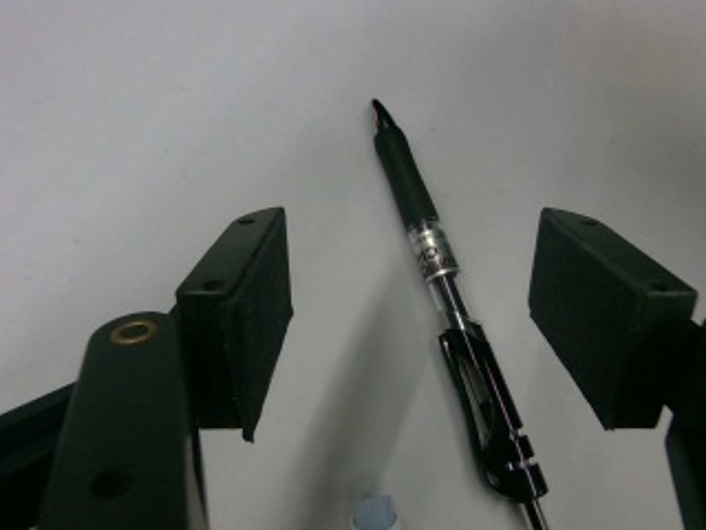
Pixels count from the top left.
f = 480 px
Prompt: How far into the scene is the point at (x=396, y=427), counting from the camera, in centimetres? Number only.
Response: 13.7

Prompt: Is the point at (x=407, y=405) at less than 9.9cm from the camera?
Response: no

Prompt: Depth of the black pen at (x=451, y=299) from the viewer, in centimetres? Number only.
Response: 14.4

Prompt: If I'm looking through this camera, how far away is the point at (x=312, y=319), in centimetres? Number only.
Response: 14.8

Prompt: How much distance separates the camera from the point at (x=338, y=47), in centimetres? Number only.
Response: 19.6

Prompt: When you look at this picture and think about how far things are from the camera, which would you say is nearer, the point at (x=155, y=188) or the point at (x=276, y=277)?
Response: point at (x=276, y=277)

Prompt: Please tell me the depth of the point at (x=237, y=334) as seen from the camera. I need it in centimetres. Number only.
Response: 7.6

